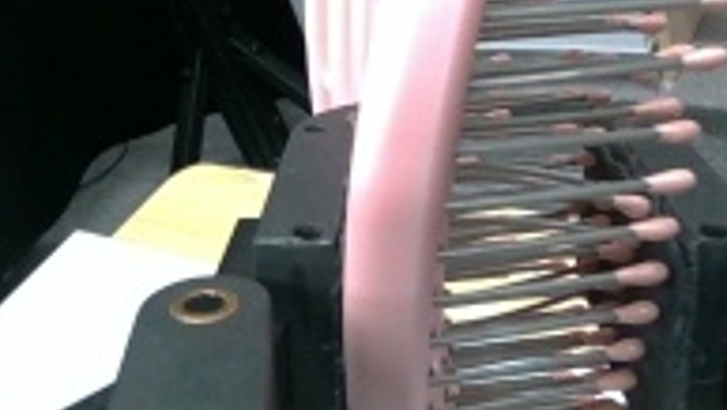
Which one's nearer, pixel (250,24) or pixel (246,393)? Tell me briefly.
Looks like pixel (246,393).
If I'm looking through this camera, how far away is pixel (167,73)? Tell me briefly.
Roughly 1690 mm from the viewpoint.
At what distance from the camera does pixel (148,58) appear? Tell me briefly.
I'd say 1645 mm.
What's the distance from my viewpoint to pixel (156,242)? Tell me briefly.
About 558 mm from the camera.
